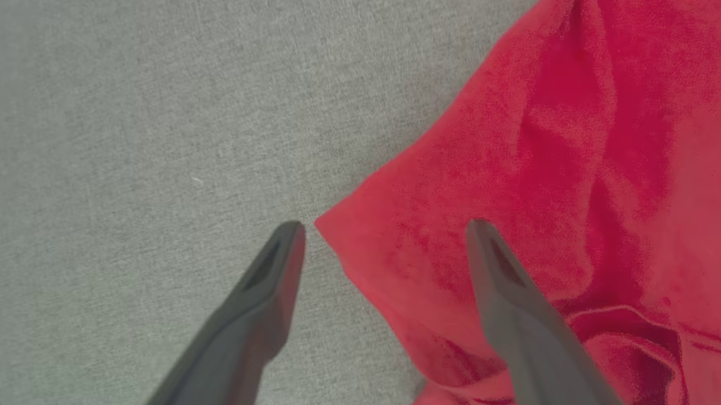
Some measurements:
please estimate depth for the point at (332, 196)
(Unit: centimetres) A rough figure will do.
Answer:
19cm
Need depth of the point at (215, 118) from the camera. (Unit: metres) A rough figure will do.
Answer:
0.21m
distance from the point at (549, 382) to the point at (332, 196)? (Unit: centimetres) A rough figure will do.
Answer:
14cm
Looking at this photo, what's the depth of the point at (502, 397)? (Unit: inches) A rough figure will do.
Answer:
6in
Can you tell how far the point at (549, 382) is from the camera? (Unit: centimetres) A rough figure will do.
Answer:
6cm
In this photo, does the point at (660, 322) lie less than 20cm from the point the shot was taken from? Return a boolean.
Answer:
True
